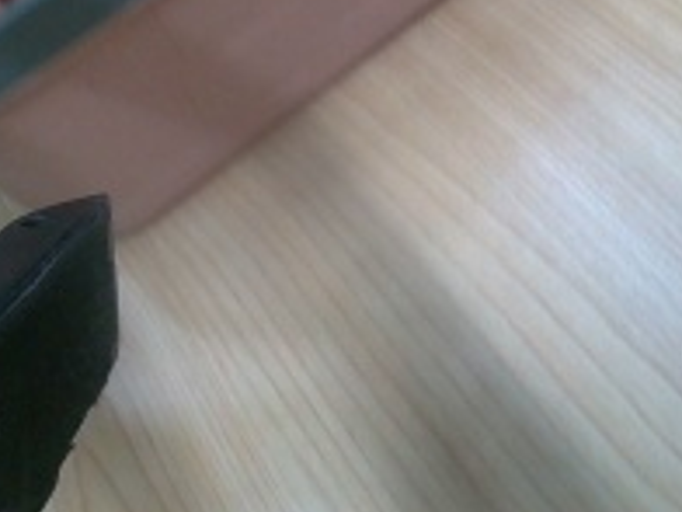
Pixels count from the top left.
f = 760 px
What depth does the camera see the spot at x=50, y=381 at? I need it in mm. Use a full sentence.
Seen from the camera, the spot at x=50, y=381 lies at a depth of 75 mm.
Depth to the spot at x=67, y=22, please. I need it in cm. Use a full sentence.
The distance between the lens and the spot at x=67, y=22 is 15.9 cm.
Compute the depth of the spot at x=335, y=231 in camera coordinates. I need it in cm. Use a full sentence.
In this image, the depth of the spot at x=335, y=231 is roughly 21.3 cm.
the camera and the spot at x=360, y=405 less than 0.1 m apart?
No
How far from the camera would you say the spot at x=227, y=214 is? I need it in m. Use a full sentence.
Measured from the camera, the spot at x=227, y=214 is 0.226 m away.
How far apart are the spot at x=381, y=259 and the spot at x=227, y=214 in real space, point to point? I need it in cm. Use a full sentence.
The distance of the spot at x=381, y=259 from the spot at x=227, y=214 is about 5.1 cm.
